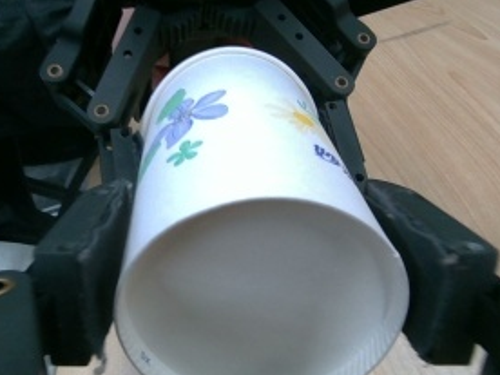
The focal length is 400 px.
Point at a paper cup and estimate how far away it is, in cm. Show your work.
Position in the image: (263, 299)
Edges: (132, 212), (394, 251)
Span in the image = sqrt((394 - 132)**2 + (251 - 212)**2) = 265 px
Real span ~ 4.9 cm
Depth = focal length * real span / span in the image = 400 * 4.9 / 265 = 7.4 cm
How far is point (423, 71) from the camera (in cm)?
36.2
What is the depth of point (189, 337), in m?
0.075
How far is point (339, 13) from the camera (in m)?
0.149
